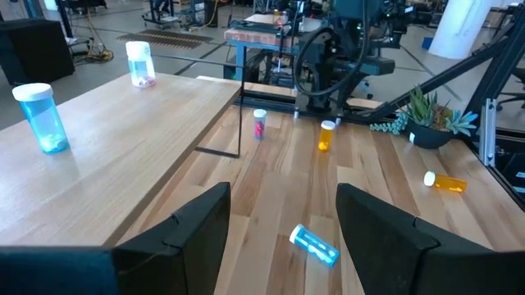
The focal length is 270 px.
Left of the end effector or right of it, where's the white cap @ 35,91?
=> Left, no doubt.
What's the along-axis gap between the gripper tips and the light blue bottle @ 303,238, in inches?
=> Around 8in forward.
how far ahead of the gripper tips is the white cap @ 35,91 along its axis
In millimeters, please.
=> Something like 131mm.
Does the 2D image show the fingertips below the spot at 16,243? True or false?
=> False.
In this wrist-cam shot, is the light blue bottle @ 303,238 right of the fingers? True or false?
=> true
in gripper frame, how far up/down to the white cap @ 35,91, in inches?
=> You'd move 1in up.
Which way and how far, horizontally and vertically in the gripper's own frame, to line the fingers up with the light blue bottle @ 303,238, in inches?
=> You'd move 2in right and 7in down.
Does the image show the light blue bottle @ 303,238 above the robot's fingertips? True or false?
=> False.
